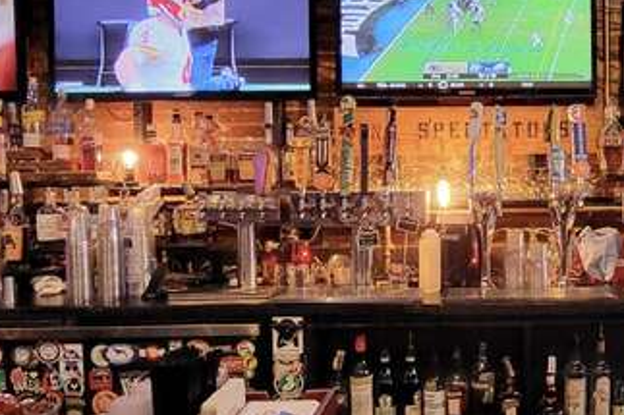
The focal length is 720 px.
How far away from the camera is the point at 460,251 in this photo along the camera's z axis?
327 cm

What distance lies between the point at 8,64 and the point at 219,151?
1.09m

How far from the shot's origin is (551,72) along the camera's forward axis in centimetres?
333

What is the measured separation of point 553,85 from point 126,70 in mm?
2076

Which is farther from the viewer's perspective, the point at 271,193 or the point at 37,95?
the point at 37,95

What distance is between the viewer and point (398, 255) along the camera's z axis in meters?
3.63

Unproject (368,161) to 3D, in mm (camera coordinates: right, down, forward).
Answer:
(300, -235, 3651)

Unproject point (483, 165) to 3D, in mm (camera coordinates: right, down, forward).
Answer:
(900, -222, 3640)

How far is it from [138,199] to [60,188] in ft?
2.34

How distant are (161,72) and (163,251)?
882mm

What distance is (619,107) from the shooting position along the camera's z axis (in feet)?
11.5

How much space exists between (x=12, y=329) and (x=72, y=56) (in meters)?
1.35

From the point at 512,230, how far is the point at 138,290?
1672mm

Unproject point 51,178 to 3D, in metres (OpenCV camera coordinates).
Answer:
(-1.28, -0.16, 4.14)

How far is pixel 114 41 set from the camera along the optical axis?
150 inches

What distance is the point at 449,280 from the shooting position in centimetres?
327

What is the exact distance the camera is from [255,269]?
3.65 metres

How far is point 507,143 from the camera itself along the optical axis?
3632 millimetres

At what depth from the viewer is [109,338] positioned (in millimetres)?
3196
